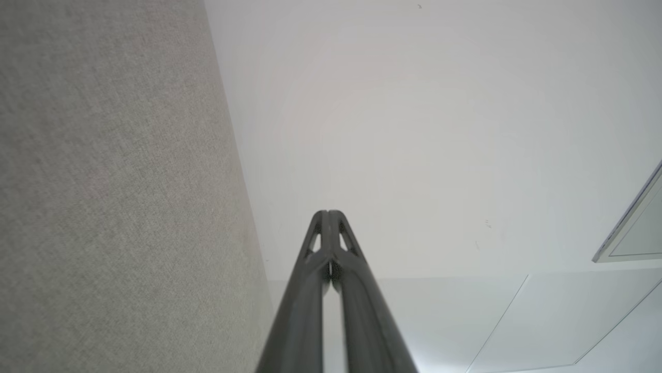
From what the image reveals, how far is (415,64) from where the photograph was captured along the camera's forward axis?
18.18 inches

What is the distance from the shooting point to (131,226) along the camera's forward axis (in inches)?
6.77

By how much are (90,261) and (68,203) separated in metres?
0.037

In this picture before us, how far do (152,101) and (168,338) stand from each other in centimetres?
19.2

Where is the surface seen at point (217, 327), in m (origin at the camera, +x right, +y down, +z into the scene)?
(-0.125, 0.167, 0.278)

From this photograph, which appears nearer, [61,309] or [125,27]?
[61,309]

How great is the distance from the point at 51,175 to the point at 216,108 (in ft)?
0.646

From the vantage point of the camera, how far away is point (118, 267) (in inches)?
6.33

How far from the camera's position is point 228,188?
320 mm

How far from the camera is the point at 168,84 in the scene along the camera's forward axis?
213 mm

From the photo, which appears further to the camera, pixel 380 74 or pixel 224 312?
pixel 380 74

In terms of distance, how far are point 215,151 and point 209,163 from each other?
2.2cm

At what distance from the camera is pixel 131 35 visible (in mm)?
175

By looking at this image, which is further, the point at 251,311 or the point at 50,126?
the point at 251,311

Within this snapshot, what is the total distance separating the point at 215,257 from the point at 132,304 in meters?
0.111

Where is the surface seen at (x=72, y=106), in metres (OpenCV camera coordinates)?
(-0.142, -0.039, 0.133)

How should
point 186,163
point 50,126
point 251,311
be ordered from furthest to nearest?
point 251,311 → point 186,163 → point 50,126

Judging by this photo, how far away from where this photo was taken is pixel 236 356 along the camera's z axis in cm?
32.5

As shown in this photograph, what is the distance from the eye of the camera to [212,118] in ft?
0.945

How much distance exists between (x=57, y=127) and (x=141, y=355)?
163 mm

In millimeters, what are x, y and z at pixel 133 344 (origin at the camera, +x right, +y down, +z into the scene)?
(-137, 117, 170)

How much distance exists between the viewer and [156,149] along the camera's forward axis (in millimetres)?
197

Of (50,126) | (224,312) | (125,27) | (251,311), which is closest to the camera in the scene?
(50,126)
